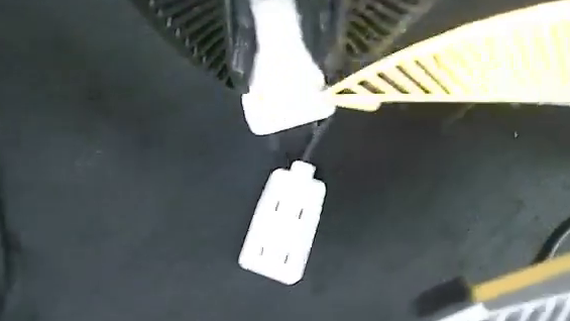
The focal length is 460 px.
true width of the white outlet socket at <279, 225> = 0.032 metres
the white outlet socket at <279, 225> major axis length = 0.060 metres
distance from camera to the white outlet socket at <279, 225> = 0.228 metres
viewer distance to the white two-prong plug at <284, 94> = 0.127 metres
